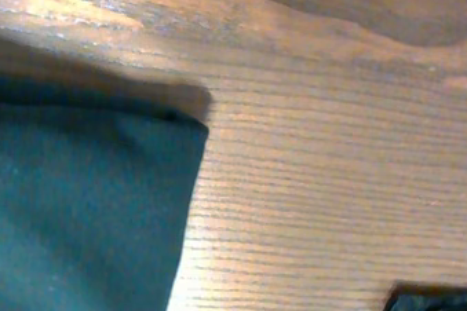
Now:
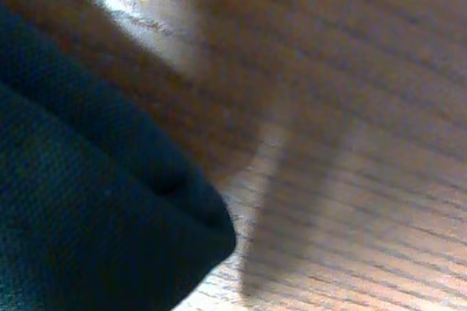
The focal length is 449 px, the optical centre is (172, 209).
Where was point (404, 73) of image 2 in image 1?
[37, 54]
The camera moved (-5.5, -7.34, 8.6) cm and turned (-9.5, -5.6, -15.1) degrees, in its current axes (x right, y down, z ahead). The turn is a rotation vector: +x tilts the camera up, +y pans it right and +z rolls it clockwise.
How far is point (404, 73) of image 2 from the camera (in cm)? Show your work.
In image 1: (37, 54)
Lens distortion: small
Corrected for the turn = (37, 54) rotated by (9.5, 5.6, 15.1) degrees = (132, -57)
Parallax in x = 132 - 404 = -272 px
Pixels from centre = 132 - 172 = -40 px
Depth = (focal length * move right - pixels from centre * move ahead) / parallax = (449 * (-5.5) - (-40) * 8.6) / (-272) = (-2469.5 - (-344)) / (-272) = -2125.5 / (-272) = 7.8 cm
